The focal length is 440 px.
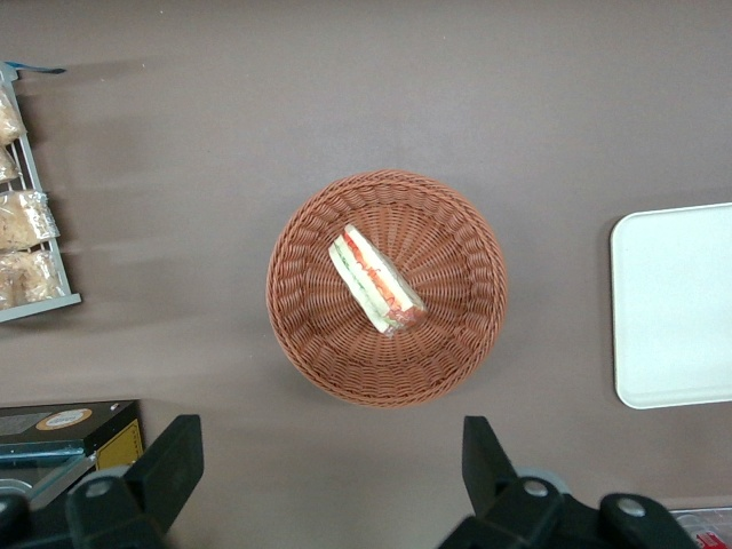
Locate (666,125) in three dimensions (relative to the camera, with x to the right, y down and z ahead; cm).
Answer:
(37.4, -19.6, 55.5)

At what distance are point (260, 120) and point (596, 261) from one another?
0.476 metres

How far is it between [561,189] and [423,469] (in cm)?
42.6

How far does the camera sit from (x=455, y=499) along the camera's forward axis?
0.632 metres

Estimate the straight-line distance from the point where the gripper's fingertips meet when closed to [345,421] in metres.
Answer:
0.482

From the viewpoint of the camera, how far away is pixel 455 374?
552mm

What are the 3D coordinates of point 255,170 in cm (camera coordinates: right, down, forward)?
(-14.9, -14.4, 58.1)

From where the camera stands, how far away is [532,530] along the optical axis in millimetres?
89

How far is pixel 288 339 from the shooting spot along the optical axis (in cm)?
55.8

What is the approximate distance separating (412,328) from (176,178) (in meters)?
0.370

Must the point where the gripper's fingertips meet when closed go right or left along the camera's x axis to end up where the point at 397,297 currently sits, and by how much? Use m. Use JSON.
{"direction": "right", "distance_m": 0.042}

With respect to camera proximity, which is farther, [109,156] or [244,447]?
[244,447]

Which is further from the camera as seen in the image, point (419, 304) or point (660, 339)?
point (660, 339)

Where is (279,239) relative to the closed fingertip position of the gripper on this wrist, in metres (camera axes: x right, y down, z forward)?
(-0.096, -0.102, 0.374)

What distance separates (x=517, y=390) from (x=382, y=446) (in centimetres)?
20.4

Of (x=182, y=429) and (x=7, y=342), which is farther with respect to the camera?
(x=7, y=342)

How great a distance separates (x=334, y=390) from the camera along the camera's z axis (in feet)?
1.841

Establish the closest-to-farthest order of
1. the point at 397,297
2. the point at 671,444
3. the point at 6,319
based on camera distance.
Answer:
the point at 397,297 → the point at 6,319 → the point at 671,444

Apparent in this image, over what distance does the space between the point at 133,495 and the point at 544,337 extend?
0.571 m

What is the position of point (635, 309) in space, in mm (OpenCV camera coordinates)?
(353, 38, 585)

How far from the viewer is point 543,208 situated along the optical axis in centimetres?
57.4

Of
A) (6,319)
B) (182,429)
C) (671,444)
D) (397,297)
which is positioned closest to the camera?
(182,429)

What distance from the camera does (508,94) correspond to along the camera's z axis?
1.829ft

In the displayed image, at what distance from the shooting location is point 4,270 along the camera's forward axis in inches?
22.21

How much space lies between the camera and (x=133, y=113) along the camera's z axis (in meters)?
0.577

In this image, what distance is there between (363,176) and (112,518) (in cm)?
46.4

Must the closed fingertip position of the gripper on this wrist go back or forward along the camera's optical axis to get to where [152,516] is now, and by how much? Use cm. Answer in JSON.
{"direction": "back", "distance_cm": 4.9}
